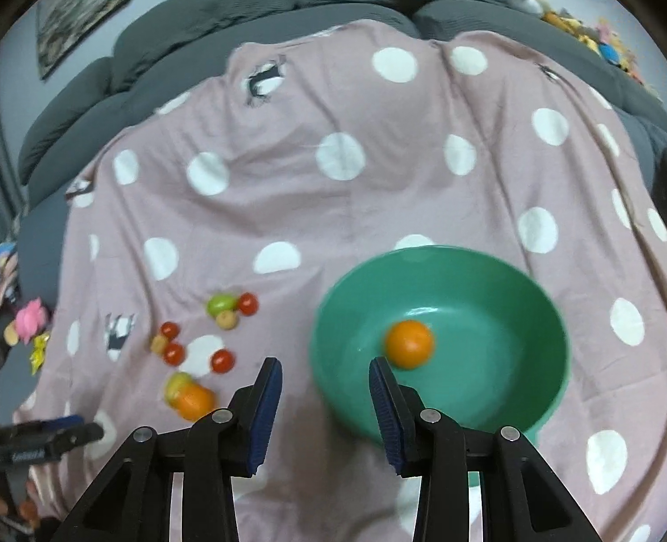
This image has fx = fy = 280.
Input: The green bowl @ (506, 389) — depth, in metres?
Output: 0.195
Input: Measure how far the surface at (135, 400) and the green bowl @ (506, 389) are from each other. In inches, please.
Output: 16.3
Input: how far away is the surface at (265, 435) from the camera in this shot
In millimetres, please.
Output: 76
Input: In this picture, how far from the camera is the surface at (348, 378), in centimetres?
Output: 21.8
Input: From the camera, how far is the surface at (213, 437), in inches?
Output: 2.4
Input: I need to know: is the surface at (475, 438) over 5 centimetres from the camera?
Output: yes
